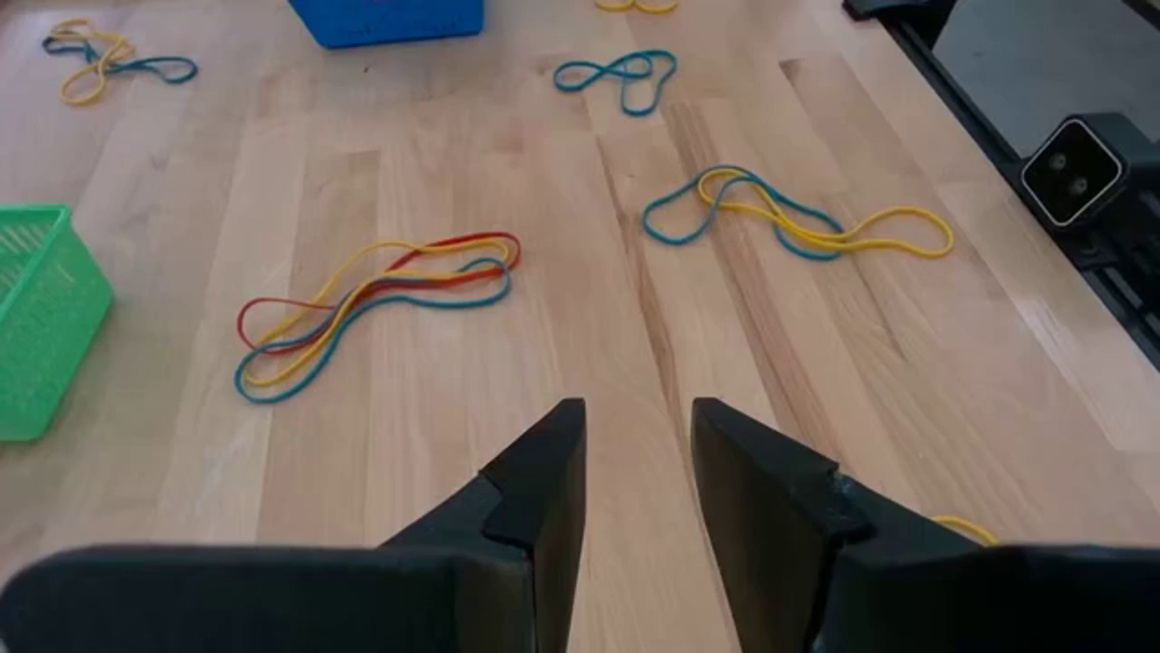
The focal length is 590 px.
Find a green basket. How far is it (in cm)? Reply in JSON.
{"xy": [55, 283], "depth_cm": 27.8}
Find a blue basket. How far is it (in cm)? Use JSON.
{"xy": [381, 28], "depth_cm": 43.4}
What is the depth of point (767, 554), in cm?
7.3
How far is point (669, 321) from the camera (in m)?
0.301
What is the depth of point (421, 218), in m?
0.347
